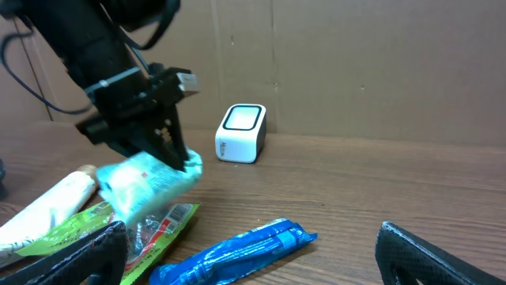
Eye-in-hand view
**Question:** Of the white tube and the green snack bag seen at (x=153, y=233), which one is closer to the gripper's fingertips?
**Answer:** the green snack bag

**Question:** The green snack bag seen at (x=153, y=233) is fixed in place; which horizontal direction should the blue wrapper be shifted to reach it?
**Answer:** left

**Question:** Avoiding the blue wrapper: gripper up or down in frame?
**Answer:** up

**Question:** Would 0.07 m of travel straight ahead put the fingertips further forward than the blue wrapper?
**Answer:** no

